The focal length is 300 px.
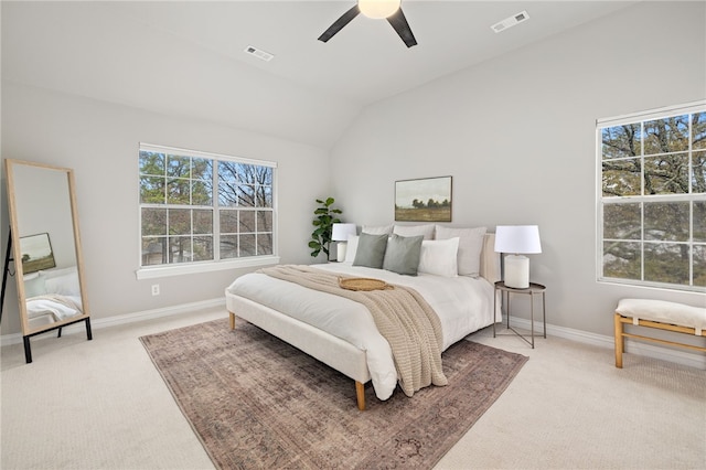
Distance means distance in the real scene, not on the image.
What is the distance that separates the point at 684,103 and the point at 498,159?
1511 mm

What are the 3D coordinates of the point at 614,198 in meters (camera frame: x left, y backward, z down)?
(-2.53, -2.93, -0.36)

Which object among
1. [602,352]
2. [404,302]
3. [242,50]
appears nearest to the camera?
[404,302]

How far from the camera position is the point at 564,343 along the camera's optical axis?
9.91ft

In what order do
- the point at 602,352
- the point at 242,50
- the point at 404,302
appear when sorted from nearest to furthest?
the point at 404,302 → the point at 602,352 → the point at 242,50

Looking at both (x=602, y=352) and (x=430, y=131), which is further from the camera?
(x=430, y=131)

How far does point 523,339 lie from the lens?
3148mm

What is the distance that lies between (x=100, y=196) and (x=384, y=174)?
3700 mm

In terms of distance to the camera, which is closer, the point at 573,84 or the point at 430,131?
the point at 573,84

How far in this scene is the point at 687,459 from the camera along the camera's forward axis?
1.53m

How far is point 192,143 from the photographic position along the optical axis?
13.6ft

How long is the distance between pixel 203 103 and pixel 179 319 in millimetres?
2775

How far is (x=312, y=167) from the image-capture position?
5.59 m

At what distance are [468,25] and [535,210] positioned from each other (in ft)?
6.63

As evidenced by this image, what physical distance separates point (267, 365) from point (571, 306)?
10.0 ft

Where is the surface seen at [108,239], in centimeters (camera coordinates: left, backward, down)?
(285, -355, 6)

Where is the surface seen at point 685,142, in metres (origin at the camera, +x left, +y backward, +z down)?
(-2.87, -2.62, -0.80)

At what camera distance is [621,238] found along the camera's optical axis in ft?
9.58

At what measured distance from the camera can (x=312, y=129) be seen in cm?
518

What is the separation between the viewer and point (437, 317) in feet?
7.96

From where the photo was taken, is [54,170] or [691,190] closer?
[691,190]

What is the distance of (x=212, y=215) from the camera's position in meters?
4.48

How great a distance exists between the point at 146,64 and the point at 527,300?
4923mm
